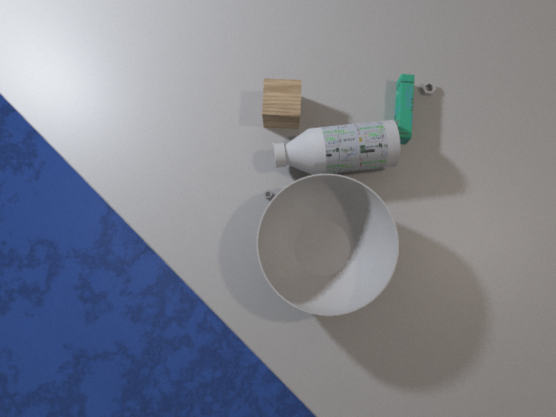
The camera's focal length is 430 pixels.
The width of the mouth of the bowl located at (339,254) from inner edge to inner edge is 15.5 cm.
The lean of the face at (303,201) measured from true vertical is 44 deg.
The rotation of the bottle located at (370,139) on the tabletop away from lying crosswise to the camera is 6 deg.
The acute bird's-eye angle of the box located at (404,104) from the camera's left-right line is 84 deg.
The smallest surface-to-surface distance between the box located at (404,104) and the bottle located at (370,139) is 0.8 cm.
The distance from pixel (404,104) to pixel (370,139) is 8.3 cm.
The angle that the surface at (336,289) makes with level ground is 41 deg.
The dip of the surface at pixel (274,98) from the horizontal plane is 0 deg.
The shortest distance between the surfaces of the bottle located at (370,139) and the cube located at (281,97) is 1.5 cm.
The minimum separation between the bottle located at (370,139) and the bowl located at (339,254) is 1.6 cm.
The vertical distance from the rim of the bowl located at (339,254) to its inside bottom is 6.9 cm.
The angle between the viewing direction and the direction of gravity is 10 deg.
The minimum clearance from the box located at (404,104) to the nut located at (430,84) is 1.6 cm.
